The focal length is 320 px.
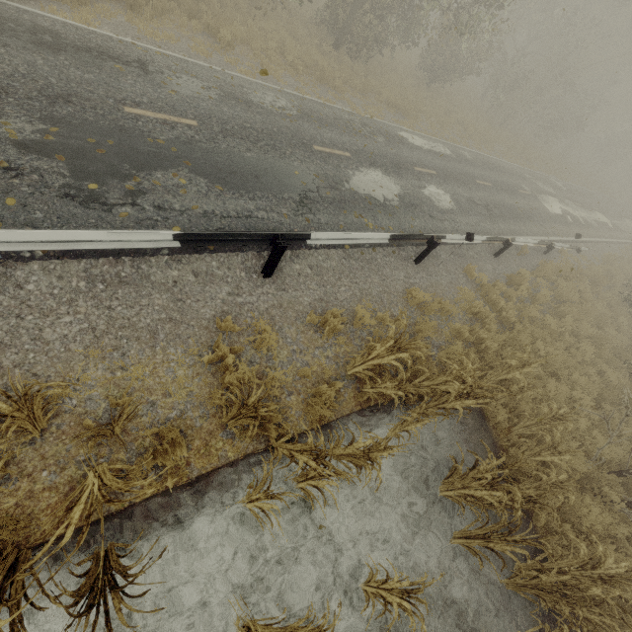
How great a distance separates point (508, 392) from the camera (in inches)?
285

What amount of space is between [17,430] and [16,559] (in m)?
1.25

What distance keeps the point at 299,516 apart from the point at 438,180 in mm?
13412

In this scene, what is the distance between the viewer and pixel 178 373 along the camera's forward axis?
459cm

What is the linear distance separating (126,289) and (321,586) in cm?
511

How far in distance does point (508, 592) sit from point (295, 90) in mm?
15518

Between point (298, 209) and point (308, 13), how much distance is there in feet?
61.4

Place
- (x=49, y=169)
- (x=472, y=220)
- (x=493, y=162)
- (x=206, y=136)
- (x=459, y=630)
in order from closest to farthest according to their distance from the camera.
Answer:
(x=459, y=630) → (x=49, y=169) → (x=206, y=136) → (x=472, y=220) → (x=493, y=162)

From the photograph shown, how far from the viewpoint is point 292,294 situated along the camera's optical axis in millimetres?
6434

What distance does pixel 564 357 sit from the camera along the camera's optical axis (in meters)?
9.02

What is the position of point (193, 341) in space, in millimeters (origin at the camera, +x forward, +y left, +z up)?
(4918, 1913, -392)

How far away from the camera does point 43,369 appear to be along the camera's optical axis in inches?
153

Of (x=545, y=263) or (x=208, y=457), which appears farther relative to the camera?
(x=545, y=263)

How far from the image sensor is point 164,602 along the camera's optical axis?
358 centimetres

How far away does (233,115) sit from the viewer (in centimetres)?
868

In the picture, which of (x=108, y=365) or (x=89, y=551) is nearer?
(x=89, y=551)

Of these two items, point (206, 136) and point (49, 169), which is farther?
point (206, 136)

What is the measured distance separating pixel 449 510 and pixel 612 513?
14.0 ft

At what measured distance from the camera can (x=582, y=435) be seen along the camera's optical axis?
834cm

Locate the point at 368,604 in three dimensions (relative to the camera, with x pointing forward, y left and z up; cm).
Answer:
(396, -66, -362)

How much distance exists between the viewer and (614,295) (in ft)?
53.8

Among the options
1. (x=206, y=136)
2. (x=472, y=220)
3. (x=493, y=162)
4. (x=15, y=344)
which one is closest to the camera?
(x=15, y=344)

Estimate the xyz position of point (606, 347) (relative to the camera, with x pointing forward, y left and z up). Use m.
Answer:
(11.64, -10.71, -1.15)
